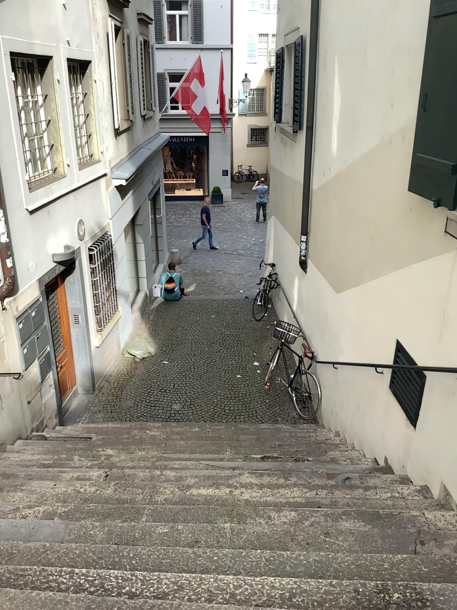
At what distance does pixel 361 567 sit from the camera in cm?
217

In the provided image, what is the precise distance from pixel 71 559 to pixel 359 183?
369 centimetres

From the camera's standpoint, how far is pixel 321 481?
3664mm

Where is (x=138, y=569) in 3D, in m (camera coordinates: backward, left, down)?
(-2.10, 0.37, 1.12)

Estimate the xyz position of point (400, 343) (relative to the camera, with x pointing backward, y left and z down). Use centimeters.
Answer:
(-397, -135, 35)

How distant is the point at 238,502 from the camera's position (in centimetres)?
308

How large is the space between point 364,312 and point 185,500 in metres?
2.46

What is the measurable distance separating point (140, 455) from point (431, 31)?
395 cm

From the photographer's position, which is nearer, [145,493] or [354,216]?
[145,493]

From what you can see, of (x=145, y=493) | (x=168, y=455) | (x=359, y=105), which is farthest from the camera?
(x=168, y=455)

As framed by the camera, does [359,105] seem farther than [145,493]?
Yes

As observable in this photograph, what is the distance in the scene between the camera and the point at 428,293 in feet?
11.7

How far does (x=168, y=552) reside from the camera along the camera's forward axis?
7.45 ft

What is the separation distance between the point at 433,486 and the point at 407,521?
27.6 inches

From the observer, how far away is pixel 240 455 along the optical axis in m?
4.60

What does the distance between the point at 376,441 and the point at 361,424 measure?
0.32 meters

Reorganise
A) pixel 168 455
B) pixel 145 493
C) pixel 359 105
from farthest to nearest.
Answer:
pixel 168 455
pixel 359 105
pixel 145 493

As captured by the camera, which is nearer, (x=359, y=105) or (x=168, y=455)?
(x=359, y=105)

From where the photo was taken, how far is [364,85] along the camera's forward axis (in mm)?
4172

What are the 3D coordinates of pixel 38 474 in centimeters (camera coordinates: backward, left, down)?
(-389, 146, 135)

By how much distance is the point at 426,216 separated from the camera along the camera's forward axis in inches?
140

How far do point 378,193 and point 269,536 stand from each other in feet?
9.62

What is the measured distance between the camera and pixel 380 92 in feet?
13.2
